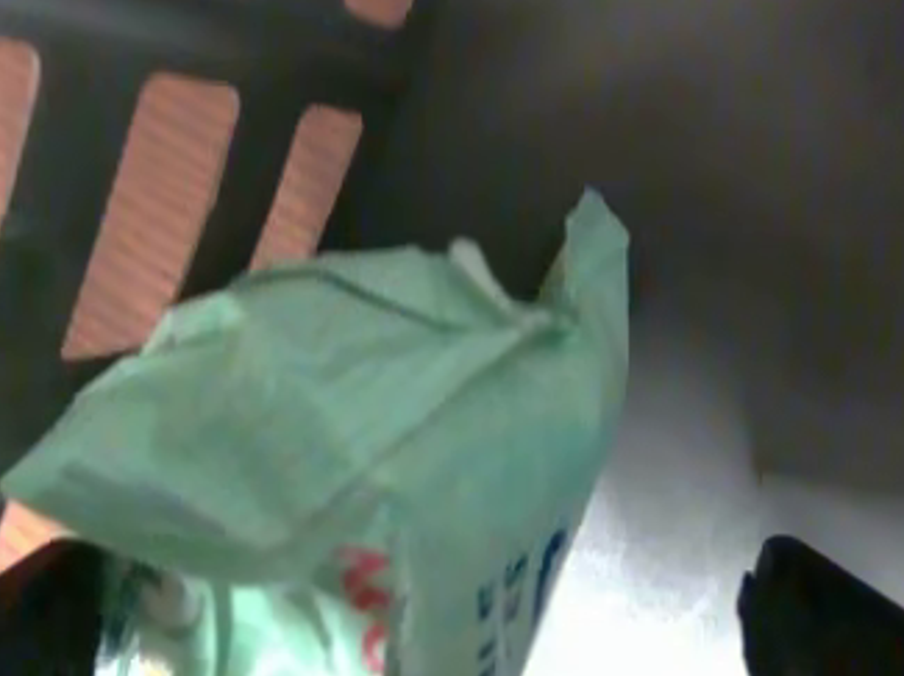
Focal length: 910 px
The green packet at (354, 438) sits 0.03 meters from the gripper's fingertips.
